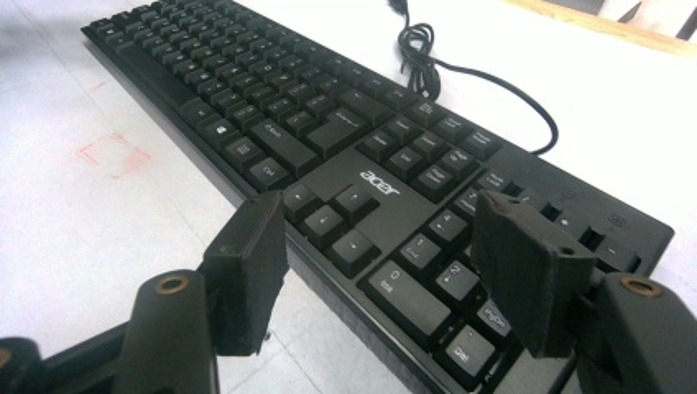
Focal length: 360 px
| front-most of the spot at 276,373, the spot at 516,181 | the spot at 276,373 |
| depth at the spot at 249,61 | 25.7 cm |
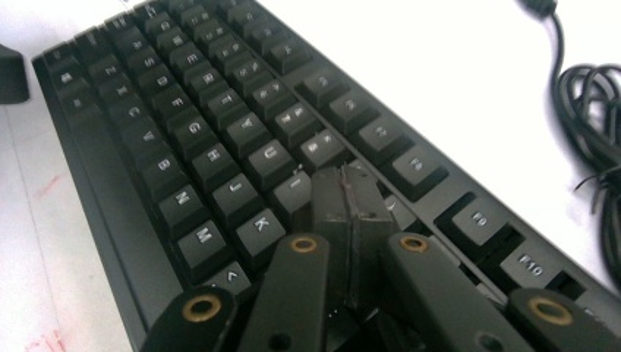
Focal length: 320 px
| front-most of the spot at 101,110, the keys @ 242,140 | the keys @ 242,140 |
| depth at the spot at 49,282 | 12.9 cm |
